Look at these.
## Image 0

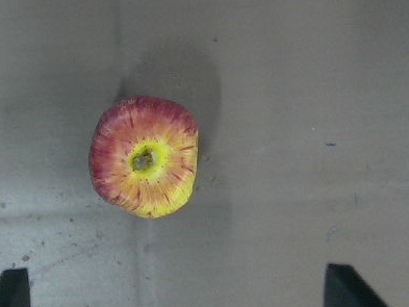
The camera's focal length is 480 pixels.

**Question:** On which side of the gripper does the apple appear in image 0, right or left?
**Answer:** left

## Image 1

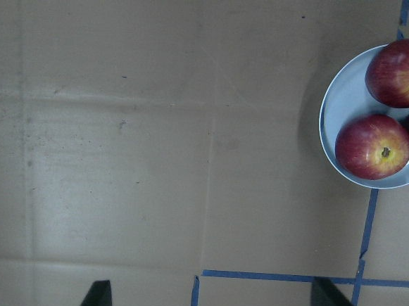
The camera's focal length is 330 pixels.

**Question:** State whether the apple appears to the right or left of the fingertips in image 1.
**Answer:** right

